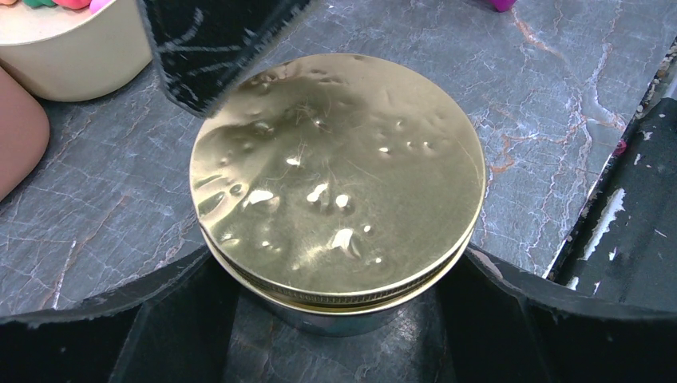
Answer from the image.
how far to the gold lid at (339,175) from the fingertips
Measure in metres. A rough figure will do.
0.06 m.
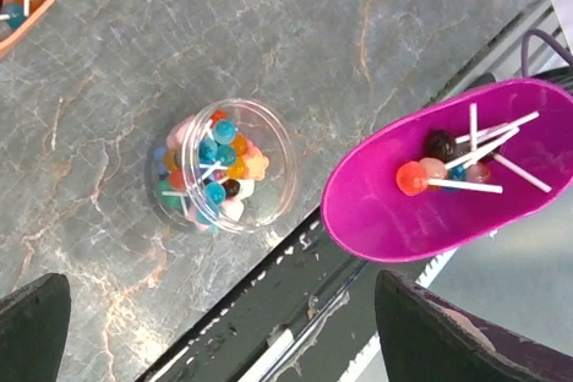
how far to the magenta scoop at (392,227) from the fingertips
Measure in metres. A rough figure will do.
0.09 m.
